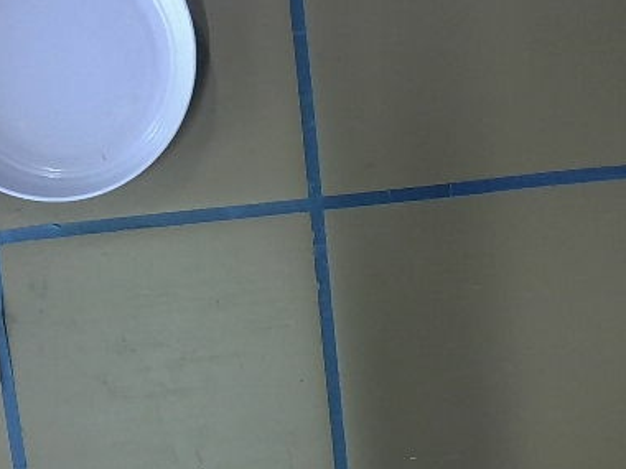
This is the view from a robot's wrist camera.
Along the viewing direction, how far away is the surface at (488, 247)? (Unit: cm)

56.0 cm.

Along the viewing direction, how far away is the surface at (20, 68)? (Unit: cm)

53.9 cm.

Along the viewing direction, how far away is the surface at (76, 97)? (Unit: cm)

54.3 cm.

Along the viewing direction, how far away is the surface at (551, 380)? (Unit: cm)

56.7 cm.

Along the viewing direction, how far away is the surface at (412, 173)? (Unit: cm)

55.5 cm.

